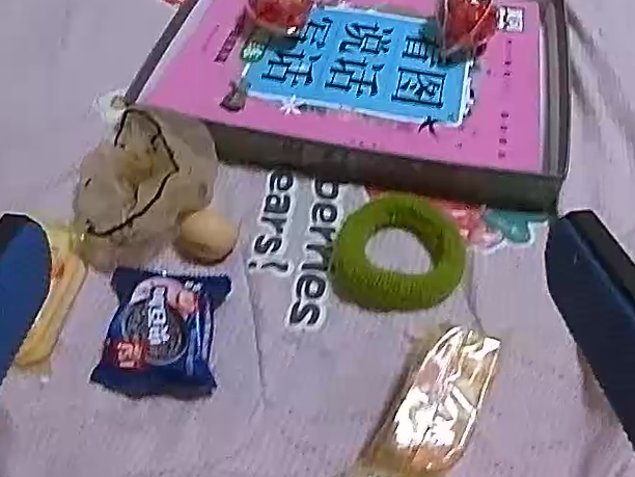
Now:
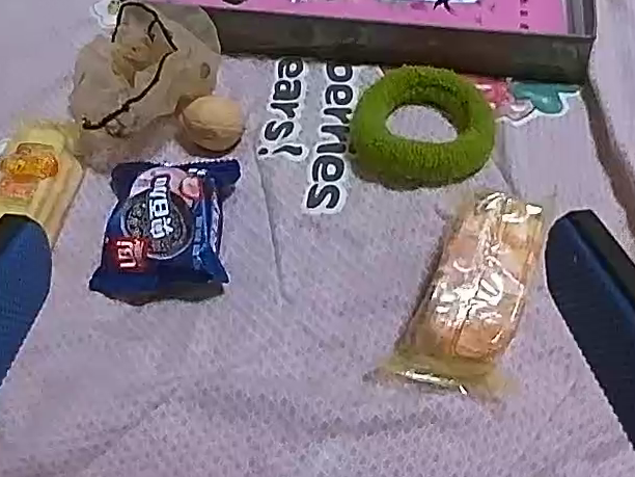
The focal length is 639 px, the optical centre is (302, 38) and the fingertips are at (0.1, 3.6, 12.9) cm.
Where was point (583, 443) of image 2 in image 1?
out of view
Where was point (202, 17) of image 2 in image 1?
[202, 131]
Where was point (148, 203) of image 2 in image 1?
[147, 311]
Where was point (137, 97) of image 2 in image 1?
[140, 212]
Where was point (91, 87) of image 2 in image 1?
[96, 193]
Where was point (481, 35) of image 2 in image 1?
[461, 165]
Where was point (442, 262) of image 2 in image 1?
[406, 387]
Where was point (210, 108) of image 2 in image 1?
[205, 225]
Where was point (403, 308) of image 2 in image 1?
[369, 421]
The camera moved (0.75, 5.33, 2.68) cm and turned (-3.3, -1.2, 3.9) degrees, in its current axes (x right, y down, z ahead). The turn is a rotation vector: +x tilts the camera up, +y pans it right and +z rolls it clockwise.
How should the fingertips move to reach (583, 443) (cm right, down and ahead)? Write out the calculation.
Same point in image 1: out of view, so can't triangulate
Depth ~ 20.0 cm
Right of the camera ~ 11.3 cm
Down from the camera ~ 16.2 cm
From the fingertips = (right, down, depth) - fingertips = (11.3, 16.2, 20.0) - (0.1, 3.6, 12.9) = (11.2, 12.6, 7.1) cm
Between the fingers? no
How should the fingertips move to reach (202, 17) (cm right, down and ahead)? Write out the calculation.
Same point in image 1: (202, 131)
Lens distortion: small
With the camera's turn undone = (202, 131) rotated by (3.3, 1.2, -3.9) degrees = (222, 100)
Parallax in y = 100 - 17 = 83 px
Pixels from centre = 100 - 38 = 62 px
Depth = (focal length * move down - pixels from centre * move ahead) / parallax = (639 * 5.33 - 62 * 2.68) / 83 = (3405.87 - 166.16) / 83 = 3239.71 / 83 = 39.0 cm
Right of the camera = (x - centre x) * depth / focal length = (202 - 302) * 39.0 / 639 = -6.1 cm
Down from the camera = (y - centre y) * depth / focal length = (17 - 38) * 39.0 / 639 = -1.3 cm
From the fingertips = (right, down, depth) - fingertips = (-6.1, -1.3, 39.0) - (0.1, 3.6, 12.9) = (-6.2, -4.9, 26.1) cm
Between the fingers? no
